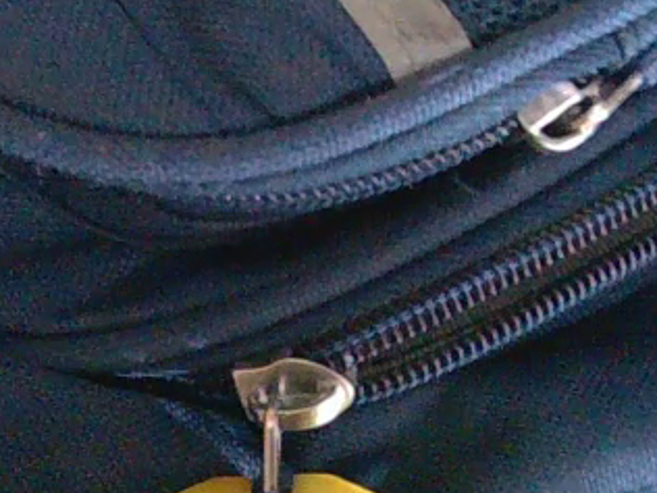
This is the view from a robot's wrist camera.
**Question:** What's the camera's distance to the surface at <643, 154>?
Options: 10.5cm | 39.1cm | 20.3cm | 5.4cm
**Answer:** 10.5cm

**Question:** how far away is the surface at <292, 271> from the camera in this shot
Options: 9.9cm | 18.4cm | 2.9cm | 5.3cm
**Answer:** 9.9cm

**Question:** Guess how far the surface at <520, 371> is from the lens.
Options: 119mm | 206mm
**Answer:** 119mm

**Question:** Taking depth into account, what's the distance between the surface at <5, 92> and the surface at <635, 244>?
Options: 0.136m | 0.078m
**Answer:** 0.078m

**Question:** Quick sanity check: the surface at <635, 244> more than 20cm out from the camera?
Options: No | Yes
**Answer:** No

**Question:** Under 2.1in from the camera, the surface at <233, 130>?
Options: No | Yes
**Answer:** No

